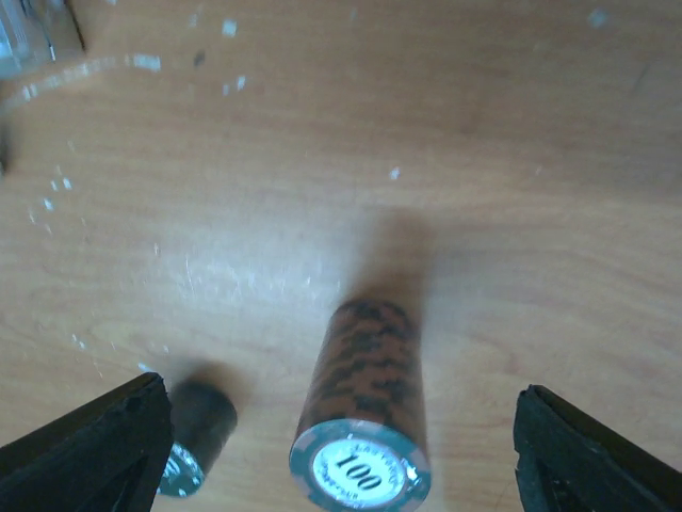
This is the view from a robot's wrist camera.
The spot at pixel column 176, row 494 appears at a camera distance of nineteen centimetres.
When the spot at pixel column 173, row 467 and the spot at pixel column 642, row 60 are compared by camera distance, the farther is the spot at pixel column 173, row 467.
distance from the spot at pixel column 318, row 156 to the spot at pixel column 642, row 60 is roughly eleven centimetres
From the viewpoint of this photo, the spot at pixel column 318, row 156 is fifteen centimetres away.
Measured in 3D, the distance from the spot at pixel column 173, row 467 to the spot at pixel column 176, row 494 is two centimetres.
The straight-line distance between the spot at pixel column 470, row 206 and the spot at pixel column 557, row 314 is six centimetres.
